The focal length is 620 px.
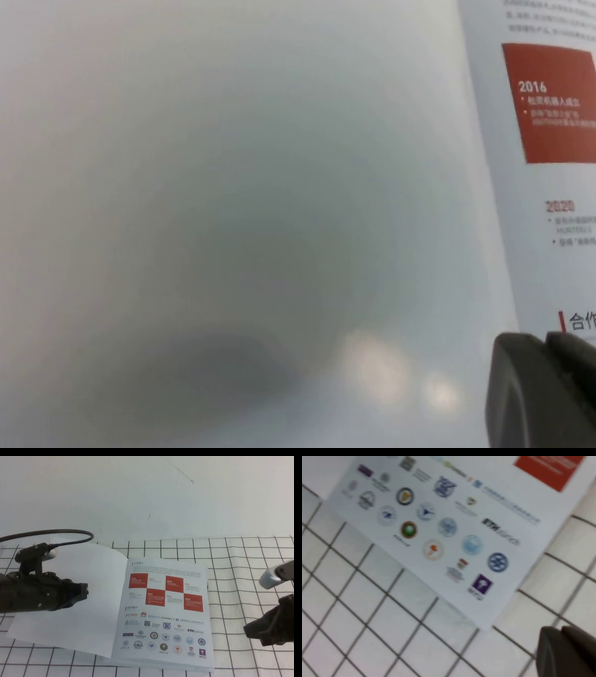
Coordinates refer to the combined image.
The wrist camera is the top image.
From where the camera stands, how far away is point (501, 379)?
0.106 metres

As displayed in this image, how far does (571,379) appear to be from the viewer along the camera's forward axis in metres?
0.093

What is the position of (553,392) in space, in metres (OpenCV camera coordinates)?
(0.036, 0.024, 0.088)

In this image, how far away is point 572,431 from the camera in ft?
0.258

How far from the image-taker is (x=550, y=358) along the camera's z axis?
0.099m

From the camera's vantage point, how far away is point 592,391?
9.1 cm

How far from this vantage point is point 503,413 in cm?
10.4

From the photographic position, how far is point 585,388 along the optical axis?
0.092 metres

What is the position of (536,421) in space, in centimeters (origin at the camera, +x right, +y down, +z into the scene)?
(3.1, 2.6, 8.1)

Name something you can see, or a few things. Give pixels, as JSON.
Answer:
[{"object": "blank sheet", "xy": [232, 175]}, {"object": "page", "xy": [558, 196]}]

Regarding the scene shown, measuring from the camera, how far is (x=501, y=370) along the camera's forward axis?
10.7 centimetres
